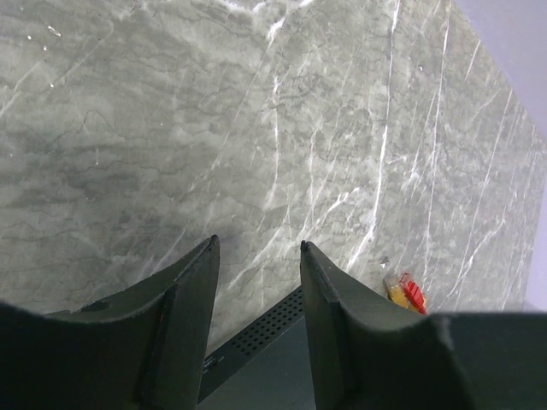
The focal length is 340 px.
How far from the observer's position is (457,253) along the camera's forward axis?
1.429ft

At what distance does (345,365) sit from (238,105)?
163 millimetres

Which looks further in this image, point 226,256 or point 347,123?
point 347,123

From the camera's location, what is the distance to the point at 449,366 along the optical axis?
3.3 centimetres

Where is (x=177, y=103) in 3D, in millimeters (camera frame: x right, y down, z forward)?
(-49, -53, 171)

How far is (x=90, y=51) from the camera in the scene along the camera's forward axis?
144 millimetres

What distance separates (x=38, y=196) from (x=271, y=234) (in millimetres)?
130

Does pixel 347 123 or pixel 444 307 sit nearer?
pixel 347 123

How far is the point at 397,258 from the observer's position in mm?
334

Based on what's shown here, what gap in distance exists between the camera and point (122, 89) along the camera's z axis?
0.15 metres

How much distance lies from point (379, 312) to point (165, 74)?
15.0 centimetres

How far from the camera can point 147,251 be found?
17.0 centimetres

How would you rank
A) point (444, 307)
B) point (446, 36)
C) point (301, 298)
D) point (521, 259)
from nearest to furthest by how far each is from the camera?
point (301, 298), point (446, 36), point (444, 307), point (521, 259)

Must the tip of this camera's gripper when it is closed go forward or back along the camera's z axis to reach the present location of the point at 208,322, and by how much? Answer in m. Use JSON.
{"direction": "back", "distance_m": 0.021}

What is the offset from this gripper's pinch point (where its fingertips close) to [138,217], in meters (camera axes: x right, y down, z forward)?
(-0.060, -0.013, 0.016)

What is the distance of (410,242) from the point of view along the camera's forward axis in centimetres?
34.9

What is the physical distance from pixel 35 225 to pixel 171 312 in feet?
0.31

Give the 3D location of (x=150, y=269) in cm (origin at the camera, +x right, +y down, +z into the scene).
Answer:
(-6.3, 3.2, 17.2)

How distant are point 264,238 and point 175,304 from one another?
0.445 feet

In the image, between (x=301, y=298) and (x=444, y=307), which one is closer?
(x=301, y=298)

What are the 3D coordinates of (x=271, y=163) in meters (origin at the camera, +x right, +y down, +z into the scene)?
(-0.001, -0.028, 0.216)

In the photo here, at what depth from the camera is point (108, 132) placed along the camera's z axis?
0.15 m

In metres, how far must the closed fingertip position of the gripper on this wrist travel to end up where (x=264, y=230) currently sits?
0.07

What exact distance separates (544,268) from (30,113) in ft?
3.00

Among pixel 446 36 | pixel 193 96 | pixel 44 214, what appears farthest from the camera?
pixel 446 36

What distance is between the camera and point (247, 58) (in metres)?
0.20

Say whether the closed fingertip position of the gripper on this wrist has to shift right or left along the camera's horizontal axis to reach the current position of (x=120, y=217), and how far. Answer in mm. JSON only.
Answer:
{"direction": "left", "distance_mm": 67}
